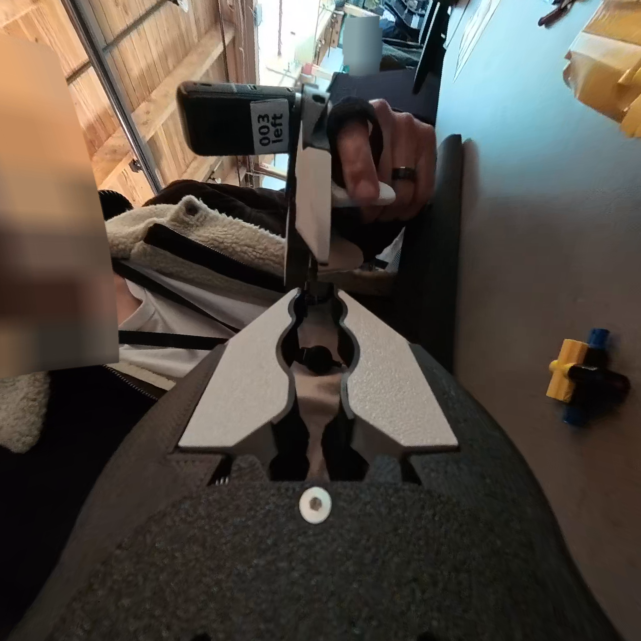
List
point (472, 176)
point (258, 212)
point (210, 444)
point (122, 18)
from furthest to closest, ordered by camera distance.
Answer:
point (122, 18)
point (258, 212)
point (472, 176)
point (210, 444)

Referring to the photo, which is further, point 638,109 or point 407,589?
point 638,109

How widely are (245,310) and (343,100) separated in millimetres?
235

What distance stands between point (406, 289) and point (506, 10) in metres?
0.35

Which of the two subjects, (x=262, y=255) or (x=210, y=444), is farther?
(x=262, y=255)

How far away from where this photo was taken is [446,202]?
10.71 inches

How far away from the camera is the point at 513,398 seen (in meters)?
0.14

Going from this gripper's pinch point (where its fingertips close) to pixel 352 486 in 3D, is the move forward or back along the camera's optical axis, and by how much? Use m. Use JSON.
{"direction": "back", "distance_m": 0.100}

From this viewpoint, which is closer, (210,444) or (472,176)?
(210,444)

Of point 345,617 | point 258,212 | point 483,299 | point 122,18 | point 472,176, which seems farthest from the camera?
point 122,18

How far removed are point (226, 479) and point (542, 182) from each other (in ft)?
0.75

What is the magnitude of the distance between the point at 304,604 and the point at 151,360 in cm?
31.4

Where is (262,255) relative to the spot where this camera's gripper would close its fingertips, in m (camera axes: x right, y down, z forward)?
(-0.066, -0.059, 0.158)

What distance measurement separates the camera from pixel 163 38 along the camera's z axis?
10.678 ft

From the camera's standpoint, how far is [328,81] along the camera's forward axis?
478.4cm

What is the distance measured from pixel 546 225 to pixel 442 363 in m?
0.10

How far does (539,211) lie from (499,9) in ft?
1.21

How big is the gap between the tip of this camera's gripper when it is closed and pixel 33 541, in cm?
29.4

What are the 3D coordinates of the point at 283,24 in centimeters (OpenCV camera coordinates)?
(-62.2, -494.3, 449.2)

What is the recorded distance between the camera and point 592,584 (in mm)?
89

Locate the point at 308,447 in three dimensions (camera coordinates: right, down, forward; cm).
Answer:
(-1.2, 12.9, 27.3)

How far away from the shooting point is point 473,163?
0.881ft

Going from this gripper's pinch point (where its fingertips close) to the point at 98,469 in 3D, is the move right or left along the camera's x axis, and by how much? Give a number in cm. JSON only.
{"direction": "left", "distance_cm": 19.3}

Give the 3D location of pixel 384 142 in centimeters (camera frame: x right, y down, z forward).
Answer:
(4.4, -12.2, 18.4)

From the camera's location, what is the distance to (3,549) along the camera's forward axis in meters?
0.20

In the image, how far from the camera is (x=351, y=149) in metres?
0.14

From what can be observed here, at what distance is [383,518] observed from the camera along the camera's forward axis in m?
0.05
